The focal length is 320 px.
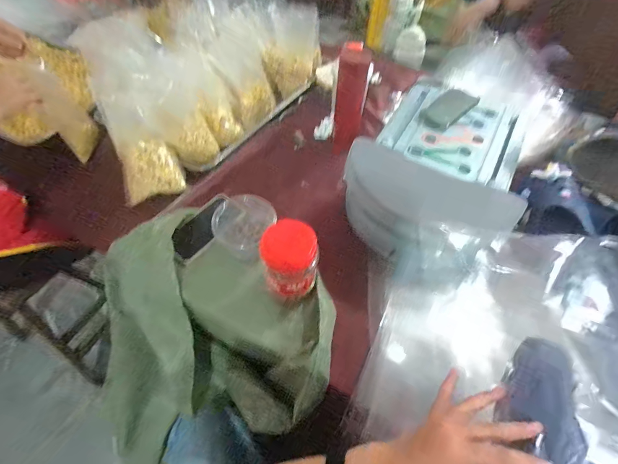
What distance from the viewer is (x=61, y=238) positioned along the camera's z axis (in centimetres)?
82.9

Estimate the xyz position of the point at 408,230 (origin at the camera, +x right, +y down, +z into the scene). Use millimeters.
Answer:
(178, -3, 574)

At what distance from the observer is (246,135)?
0.77 m

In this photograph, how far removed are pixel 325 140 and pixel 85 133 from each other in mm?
559

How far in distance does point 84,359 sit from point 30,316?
0.791ft

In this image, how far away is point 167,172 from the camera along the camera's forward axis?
2.198ft

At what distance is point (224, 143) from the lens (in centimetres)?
73.4

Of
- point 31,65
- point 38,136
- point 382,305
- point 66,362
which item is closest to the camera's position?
point 382,305

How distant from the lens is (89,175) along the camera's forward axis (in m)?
0.80

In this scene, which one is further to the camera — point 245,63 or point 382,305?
point 245,63

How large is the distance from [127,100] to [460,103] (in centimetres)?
72.7

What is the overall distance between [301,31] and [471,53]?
1.459 ft

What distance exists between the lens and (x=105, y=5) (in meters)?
1.10

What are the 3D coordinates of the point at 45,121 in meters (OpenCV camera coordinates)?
(-0.607, -0.255, 0.743)

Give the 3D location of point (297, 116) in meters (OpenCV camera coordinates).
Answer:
(-0.030, -0.297, 0.833)

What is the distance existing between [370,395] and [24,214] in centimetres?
81.9

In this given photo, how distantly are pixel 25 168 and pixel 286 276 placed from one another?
59.6 cm

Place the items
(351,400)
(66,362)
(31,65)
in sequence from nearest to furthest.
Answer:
(351,400) < (31,65) < (66,362)

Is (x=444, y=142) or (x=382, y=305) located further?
(x=444, y=142)

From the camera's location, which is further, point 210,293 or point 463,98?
point 463,98

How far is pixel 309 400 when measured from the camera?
1.618ft

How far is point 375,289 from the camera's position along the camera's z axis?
1.913ft

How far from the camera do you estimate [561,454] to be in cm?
30.4
